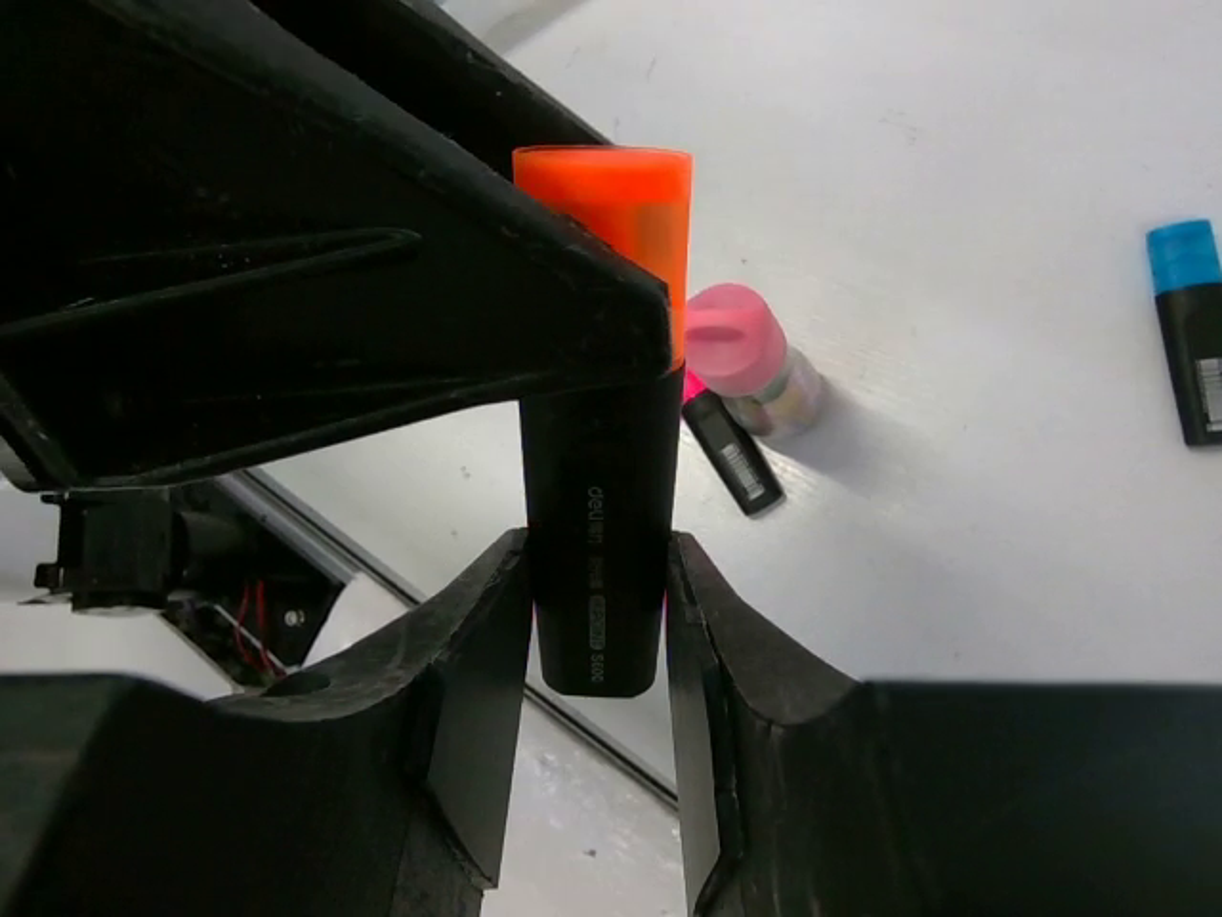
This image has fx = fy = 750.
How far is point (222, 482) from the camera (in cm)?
57.6
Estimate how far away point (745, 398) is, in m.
0.339
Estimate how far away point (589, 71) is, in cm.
51.7
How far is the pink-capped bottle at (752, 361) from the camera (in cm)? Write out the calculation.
True span ≈ 3.8 cm
Edges: (713, 390), (785, 338)
Apparent span = √((785 - 713)² + (390 - 338)²) = 89 px
Distance from the camera = focal length × true span / apparent span = 750 × 3.8 / 89 = 32.0 cm
